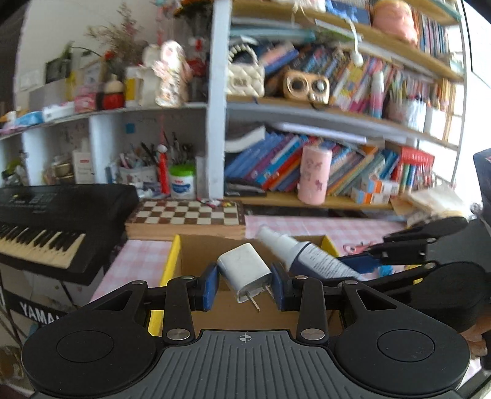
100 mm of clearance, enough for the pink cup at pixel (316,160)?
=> yes
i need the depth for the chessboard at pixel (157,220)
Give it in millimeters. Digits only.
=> 492
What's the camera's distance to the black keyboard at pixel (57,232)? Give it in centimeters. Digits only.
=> 44.1
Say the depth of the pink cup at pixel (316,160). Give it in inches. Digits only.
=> 23.6
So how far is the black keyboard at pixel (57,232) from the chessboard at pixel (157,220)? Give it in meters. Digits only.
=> 0.295
